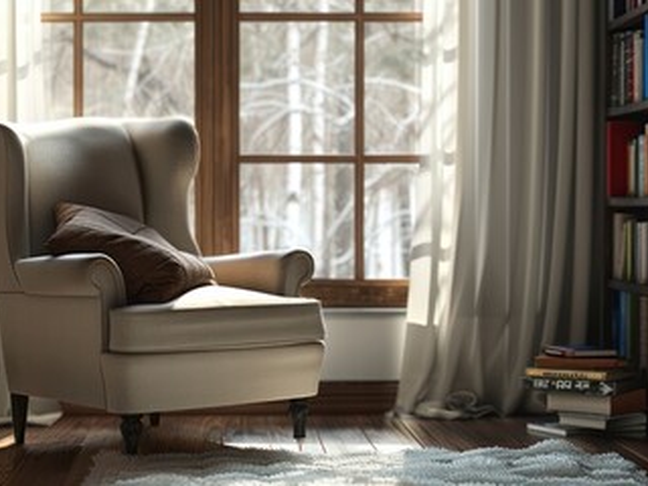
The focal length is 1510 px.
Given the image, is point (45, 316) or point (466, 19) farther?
point (466, 19)

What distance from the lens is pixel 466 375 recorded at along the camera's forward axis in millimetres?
5123

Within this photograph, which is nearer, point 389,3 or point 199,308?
point 199,308

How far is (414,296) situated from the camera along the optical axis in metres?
5.09

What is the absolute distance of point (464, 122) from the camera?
5068 millimetres

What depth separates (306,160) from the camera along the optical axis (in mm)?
5270

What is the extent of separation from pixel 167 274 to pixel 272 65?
4.04 feet

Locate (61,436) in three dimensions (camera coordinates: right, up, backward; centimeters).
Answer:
(-81, -60, -462)

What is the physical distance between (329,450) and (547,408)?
2.52 ft

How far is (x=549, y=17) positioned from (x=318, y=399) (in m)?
1.52

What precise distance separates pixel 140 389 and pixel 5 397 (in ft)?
3.35

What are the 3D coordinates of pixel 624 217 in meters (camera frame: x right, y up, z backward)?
(0.99, 0.08, -5.01)

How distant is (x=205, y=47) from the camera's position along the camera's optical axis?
5.20 m

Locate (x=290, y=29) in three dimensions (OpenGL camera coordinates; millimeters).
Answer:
(-117, 746, -5265)

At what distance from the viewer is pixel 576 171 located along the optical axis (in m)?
5.13

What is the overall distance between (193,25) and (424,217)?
41.2 inches

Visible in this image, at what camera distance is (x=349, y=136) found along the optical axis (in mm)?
5290

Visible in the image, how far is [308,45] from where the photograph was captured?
5.27 meters

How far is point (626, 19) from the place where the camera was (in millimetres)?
4868

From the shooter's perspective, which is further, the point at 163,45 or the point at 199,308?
the point at 163,45

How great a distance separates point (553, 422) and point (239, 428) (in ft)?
3.38
